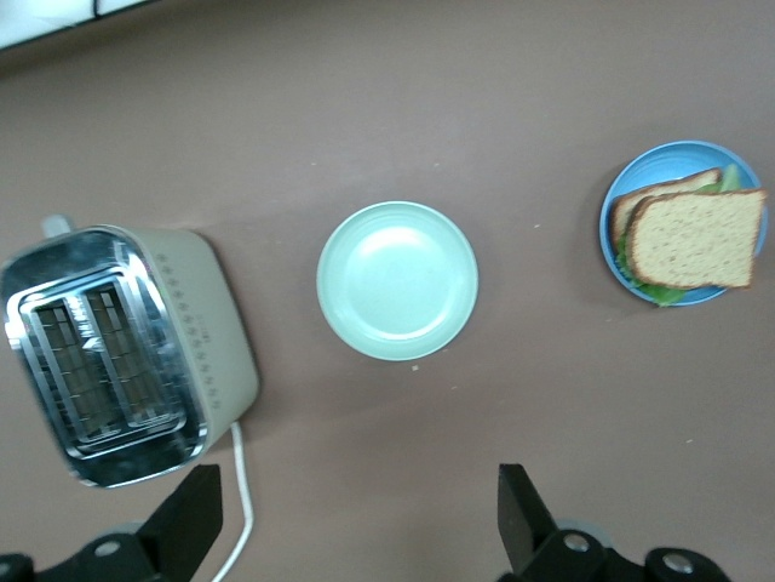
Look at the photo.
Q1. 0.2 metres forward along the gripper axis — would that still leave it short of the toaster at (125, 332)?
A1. Yes.

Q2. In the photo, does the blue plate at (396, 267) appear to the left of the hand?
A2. No.

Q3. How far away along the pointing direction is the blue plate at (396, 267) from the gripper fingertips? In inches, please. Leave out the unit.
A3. 17.3

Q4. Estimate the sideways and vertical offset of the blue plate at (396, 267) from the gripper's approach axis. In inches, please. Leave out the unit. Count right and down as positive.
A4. (0.6, -2.4)

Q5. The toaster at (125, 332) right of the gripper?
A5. No.

